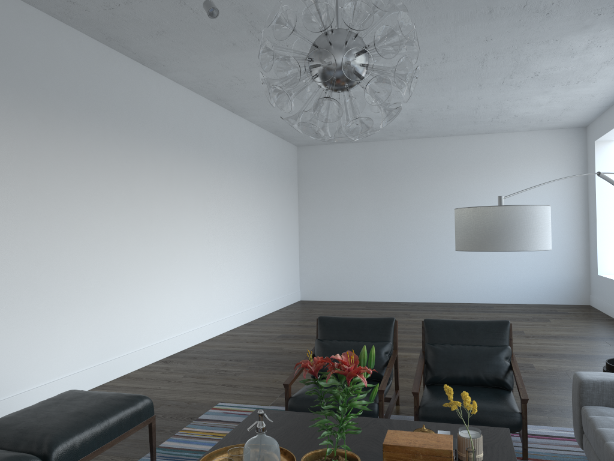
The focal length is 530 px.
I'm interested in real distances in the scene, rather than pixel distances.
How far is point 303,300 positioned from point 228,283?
3.61 meters

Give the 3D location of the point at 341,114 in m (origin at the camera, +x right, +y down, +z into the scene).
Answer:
(0.11, -0.36, 1.67)

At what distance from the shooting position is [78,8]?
430 centimetres

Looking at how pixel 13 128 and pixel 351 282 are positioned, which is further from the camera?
pixel 351 282

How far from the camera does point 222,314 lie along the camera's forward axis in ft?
24.7

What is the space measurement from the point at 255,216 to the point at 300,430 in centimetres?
637

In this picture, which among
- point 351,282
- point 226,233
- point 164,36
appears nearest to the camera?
point 164,36

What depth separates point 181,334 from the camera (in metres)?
6.41

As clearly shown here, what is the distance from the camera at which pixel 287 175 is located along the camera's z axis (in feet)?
34.5

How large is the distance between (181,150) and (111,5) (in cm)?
239

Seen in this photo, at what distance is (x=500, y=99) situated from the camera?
7510mm

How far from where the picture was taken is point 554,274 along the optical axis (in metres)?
9.79

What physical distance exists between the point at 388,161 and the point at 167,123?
5.51 meters

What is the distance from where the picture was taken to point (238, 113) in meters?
8.05

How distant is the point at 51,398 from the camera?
9.71 ft

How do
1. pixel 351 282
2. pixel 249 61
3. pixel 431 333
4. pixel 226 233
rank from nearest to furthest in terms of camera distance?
1. pixel 431 333
2. pixel 249 61
3. pixel 226 233
4. pixel 351 282

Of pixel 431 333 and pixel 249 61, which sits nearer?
pixel 431 333

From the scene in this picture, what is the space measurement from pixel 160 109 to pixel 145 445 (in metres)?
3.84

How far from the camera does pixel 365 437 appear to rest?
97.6 inches

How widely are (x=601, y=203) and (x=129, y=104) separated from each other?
7775 mm

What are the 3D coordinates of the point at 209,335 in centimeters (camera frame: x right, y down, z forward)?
(-130, 139, 709)

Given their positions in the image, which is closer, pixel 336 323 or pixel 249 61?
pixel 336 323

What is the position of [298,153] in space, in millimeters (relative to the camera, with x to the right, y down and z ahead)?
(-170, -1605, 11165)
